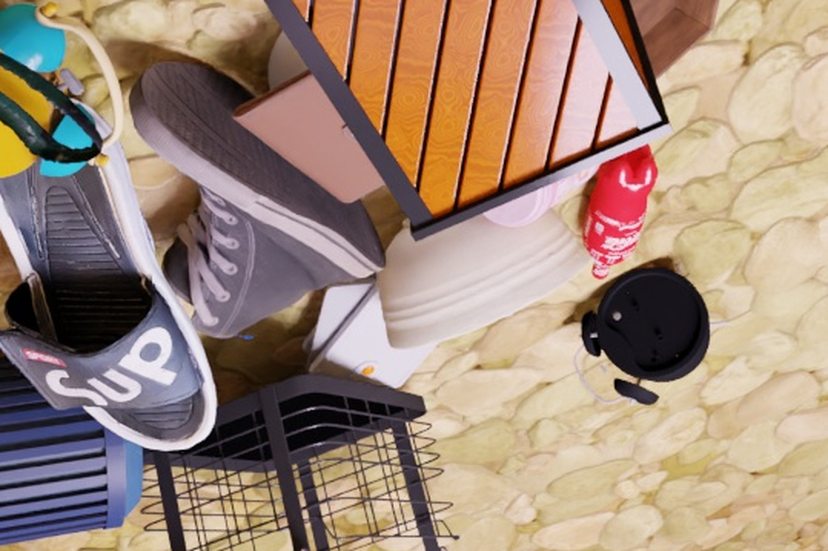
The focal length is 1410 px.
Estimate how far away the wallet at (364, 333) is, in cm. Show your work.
Endpoints: (306, 343), (434, 344)
Real size ≈ 9.6 cm
Apparent size = √((434 − 306)² + (344 − 343)²) = 128 px
Depth = focal length × real size / apparent size = 1410 × 9.6 / 128 = 105.8 cm
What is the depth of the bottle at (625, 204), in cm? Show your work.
Endpoints: (639, 148), (600, 279)
Real size ≈ 10.0 cm
Apparent size = √((639 − 600)² + (279 − 148)²) = 137 px
Depth = focal length × real size / apparent size = 1410 × 10.0 / 137 = 102.9 cm
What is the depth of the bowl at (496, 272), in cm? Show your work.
Endpoints: (380, 297), (588, 255)
Real size ≈ 14.5 cm
Apparent size = √((588 − 380)² + (297 − 255)²) = 212 px
Depth = focal length × real size / apparent size = 1410 × 14.5 / 212 = 96.4 cm
